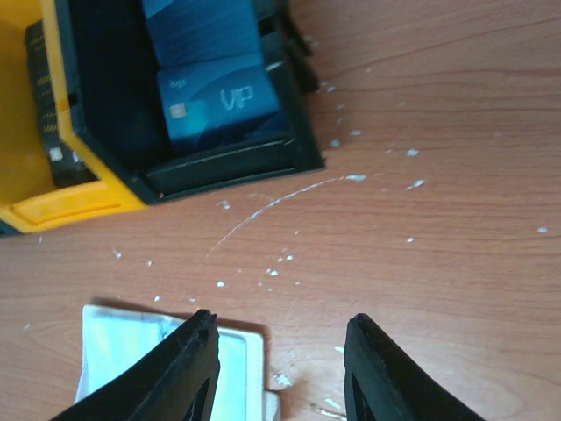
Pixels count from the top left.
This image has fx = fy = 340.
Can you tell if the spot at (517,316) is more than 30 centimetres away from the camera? Nope.
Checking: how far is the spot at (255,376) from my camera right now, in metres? 0.230 metres.
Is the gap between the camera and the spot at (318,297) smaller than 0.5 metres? Yep.
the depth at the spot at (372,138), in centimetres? 20.2 centimetres.
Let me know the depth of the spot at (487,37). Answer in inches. 7.1 inches.
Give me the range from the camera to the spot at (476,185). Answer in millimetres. 183 millimetres.
